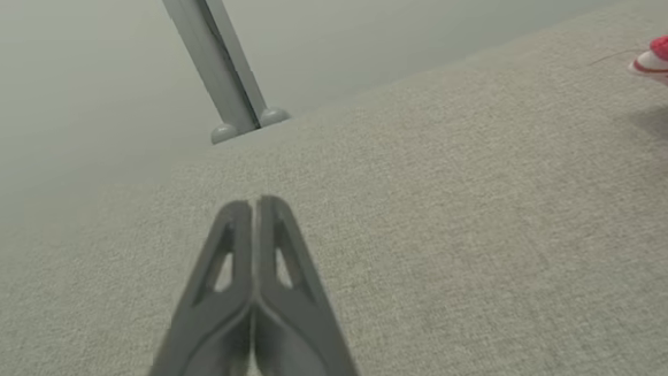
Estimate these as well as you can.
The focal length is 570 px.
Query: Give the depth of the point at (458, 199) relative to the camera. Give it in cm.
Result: Seen from the camera, the point at (458, 199) lies at a depth of 27.0 centimeters.
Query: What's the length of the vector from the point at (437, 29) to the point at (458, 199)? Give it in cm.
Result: Going straight from the point at (437, 29) to the point at (458, 199) covers 48.8 centimeters.
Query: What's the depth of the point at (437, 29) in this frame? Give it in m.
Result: The point at (437, 29) appears at a camera distance of 0.710 meters.
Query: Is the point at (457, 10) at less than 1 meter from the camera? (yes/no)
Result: Yes
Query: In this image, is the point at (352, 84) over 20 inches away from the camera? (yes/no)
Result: Yes
